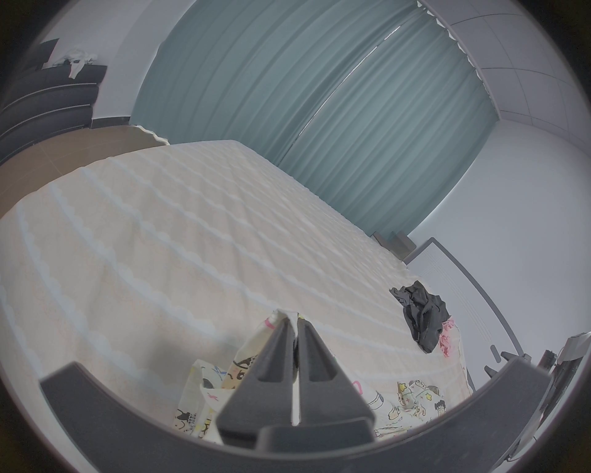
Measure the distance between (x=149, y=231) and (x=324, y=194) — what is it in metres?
1.423

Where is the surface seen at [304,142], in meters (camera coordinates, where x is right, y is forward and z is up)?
(0.078, 1.207, 0.783)

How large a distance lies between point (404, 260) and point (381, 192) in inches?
32.08

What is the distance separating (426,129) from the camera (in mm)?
1071

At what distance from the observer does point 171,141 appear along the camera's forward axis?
1178mm

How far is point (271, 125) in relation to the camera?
1130 mm

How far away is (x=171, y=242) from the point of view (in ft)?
0.647

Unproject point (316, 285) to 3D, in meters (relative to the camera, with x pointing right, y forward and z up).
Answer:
(0.047, 0.348, -0.109)

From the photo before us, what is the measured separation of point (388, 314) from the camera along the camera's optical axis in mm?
466

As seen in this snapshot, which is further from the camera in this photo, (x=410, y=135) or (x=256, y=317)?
(x=410, y=135)

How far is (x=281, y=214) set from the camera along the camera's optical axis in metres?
0.507

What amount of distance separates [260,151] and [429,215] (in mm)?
1984

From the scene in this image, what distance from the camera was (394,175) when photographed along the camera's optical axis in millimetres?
1347

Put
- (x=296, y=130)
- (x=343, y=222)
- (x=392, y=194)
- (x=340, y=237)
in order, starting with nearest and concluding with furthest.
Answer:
1. (x=340, y=237)
2. (x=343, y=222)
3. (x=296, y=130)
4. (x=392, y=194)

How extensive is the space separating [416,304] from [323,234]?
23.53 inches

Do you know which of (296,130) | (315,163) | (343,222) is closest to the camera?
(343,222)

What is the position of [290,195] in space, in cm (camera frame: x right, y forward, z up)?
(-2.5, 72.5, 18.8)

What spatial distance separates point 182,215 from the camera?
246 millimetres

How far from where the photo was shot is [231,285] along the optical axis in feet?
0.710

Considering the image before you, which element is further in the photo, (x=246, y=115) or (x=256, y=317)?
(x=246, y=115)

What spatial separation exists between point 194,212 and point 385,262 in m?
1.104

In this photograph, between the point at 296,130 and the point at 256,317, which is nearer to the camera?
the point at 256,317

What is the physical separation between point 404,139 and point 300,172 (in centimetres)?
104.0
